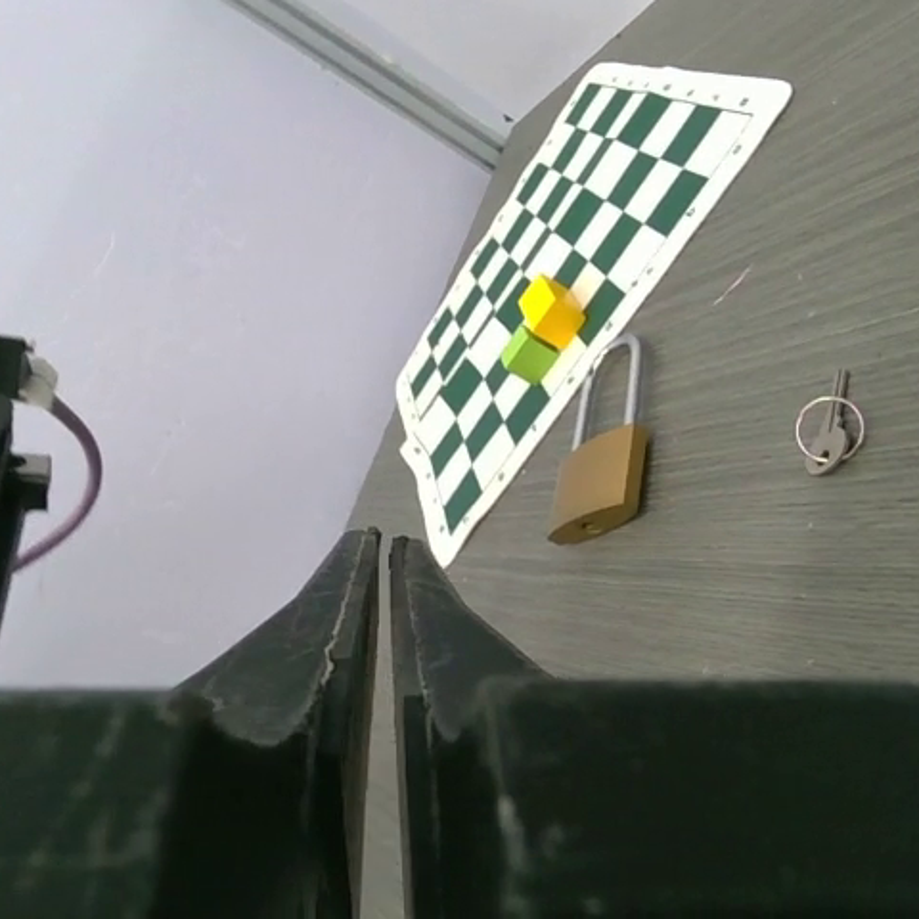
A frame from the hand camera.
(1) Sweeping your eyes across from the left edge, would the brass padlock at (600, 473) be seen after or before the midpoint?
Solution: After
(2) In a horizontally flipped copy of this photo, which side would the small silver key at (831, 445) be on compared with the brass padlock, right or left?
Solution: Left
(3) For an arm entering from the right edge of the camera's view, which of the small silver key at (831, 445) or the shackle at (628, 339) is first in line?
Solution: The small silver key
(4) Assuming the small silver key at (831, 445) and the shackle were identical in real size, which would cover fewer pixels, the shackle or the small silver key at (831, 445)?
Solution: The shackle
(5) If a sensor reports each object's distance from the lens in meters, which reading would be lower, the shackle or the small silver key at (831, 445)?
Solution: The small silver key
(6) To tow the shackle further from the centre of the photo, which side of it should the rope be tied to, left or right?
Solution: Right
